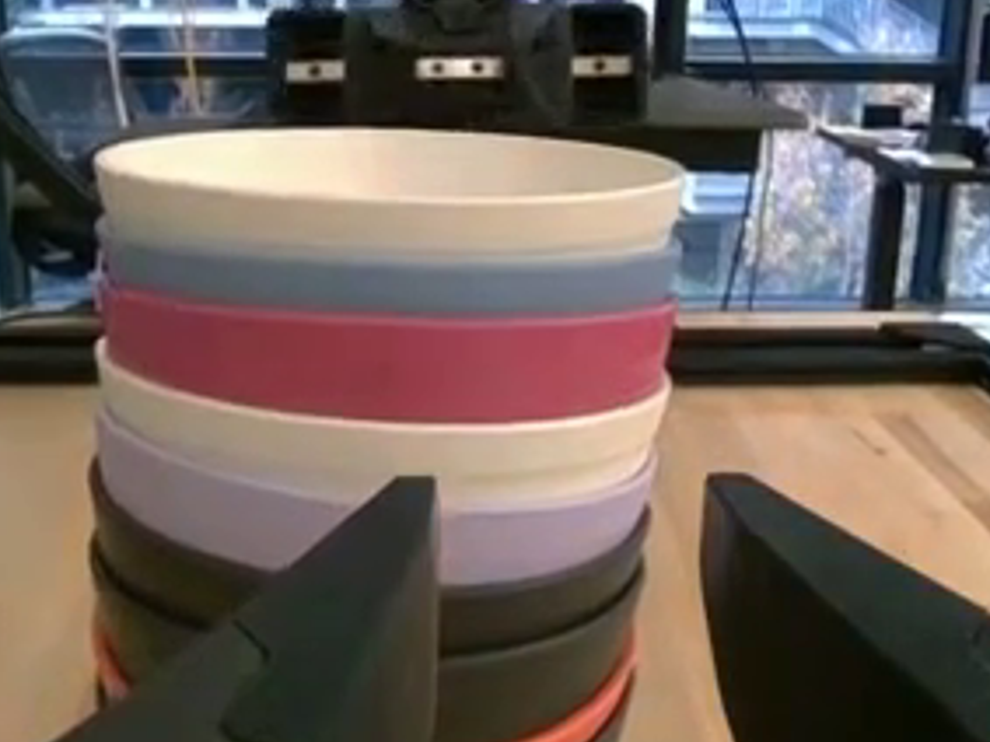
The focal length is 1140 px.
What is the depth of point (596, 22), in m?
0.574
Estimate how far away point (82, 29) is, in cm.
360.9
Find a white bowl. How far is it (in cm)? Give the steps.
Location: (606, 208)
Edges: (103, 196), (676, 196)
Size in the image = 676 - 103 = 573 px
Actual size ≈ 12.4 cm
Depth = focal length * actual size / size in the image = 1140 * 12.4 / 573 = 24.7 cm
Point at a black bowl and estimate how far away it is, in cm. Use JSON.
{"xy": [498, 617], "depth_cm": 23.9}
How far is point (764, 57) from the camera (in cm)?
377.1
